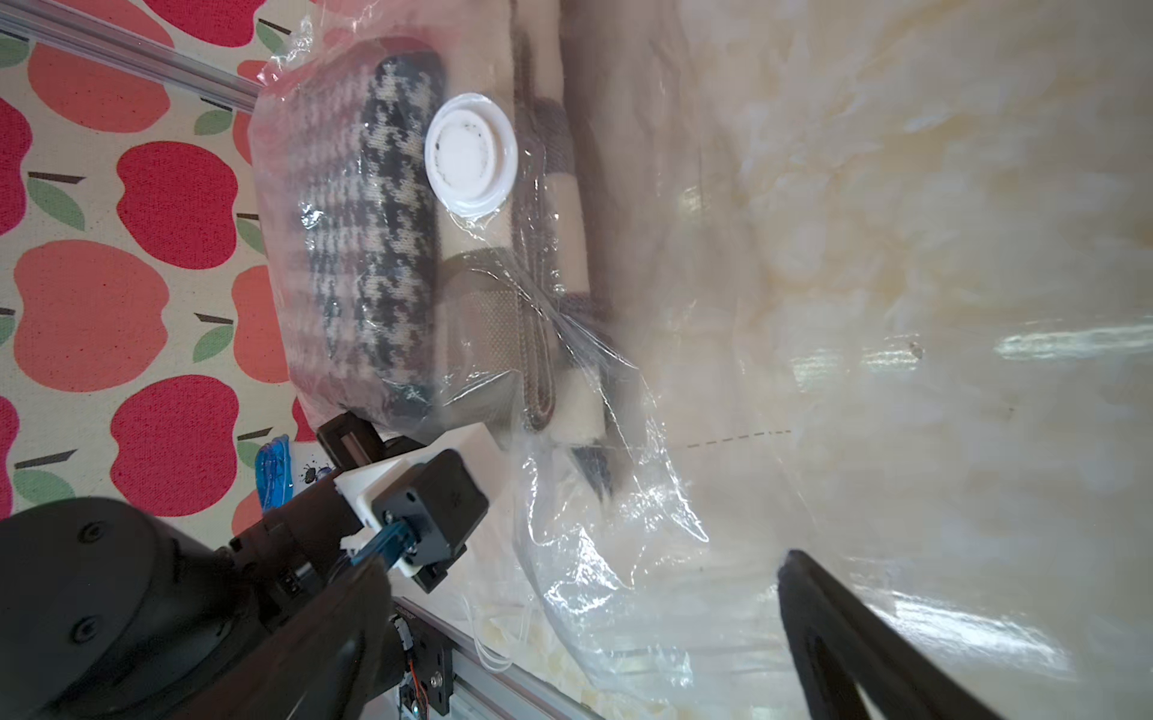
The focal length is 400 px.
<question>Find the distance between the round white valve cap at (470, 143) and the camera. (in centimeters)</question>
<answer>Maybe 19.1 cm.</answer>
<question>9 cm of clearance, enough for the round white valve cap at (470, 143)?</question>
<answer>yes</answer>
